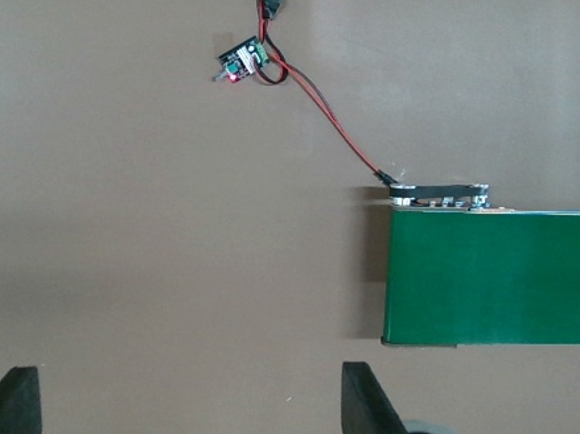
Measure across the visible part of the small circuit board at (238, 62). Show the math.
True size: about 6.4 cm
Edges: (214, 77), (263, 48)
Apparent size = sqrt((263 - 214)^2 + (77 - 48)^2) = 57 px
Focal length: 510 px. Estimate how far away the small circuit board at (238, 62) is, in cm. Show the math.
Distance = focal length * true size / apparent size = 510 * 6.4 / 57 = 57.3 cm
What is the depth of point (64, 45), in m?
0.58
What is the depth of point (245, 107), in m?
0.60
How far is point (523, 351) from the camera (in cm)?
64.4
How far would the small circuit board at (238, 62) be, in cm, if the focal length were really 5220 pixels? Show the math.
Distance = focal length * true size / apparent size = 5220 * 6.4 / 57 = 586.1 cm
